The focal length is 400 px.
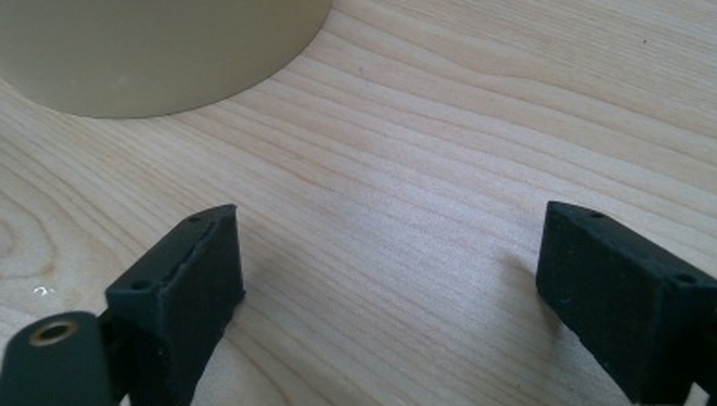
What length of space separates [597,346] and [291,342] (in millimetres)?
65

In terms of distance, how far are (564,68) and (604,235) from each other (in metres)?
0.09

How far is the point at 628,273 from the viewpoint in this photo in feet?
0.21

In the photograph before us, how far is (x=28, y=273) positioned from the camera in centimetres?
10.3

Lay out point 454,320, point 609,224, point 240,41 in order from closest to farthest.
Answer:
1. point 609,224
2. point 454,320
3. point 240,41

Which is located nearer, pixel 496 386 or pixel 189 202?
pixel 496 386

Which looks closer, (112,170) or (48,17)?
(48,17)

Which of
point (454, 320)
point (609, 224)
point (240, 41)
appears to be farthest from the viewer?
point (240, 41)

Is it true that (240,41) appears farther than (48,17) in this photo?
Yes

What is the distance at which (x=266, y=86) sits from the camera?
136 millimetres

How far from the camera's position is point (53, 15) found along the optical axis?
0.09m

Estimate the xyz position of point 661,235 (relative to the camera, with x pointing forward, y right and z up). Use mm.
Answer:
(111, 85, -9)

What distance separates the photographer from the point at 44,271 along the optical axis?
0.10m

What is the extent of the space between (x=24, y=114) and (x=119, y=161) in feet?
0.14

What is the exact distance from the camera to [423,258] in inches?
4.20

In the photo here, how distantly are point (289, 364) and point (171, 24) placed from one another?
0.09 metres

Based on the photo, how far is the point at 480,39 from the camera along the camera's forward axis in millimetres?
148

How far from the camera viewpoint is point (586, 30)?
152mm

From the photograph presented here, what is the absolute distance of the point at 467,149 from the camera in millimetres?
124

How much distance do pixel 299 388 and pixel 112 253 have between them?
62 mm

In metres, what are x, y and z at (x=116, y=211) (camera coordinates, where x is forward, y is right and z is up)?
(0.112, -0.069, -0.002)

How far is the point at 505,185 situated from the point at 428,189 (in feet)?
0.07

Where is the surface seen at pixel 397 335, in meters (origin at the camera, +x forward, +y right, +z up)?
(0.097, 0.010, -0.032)
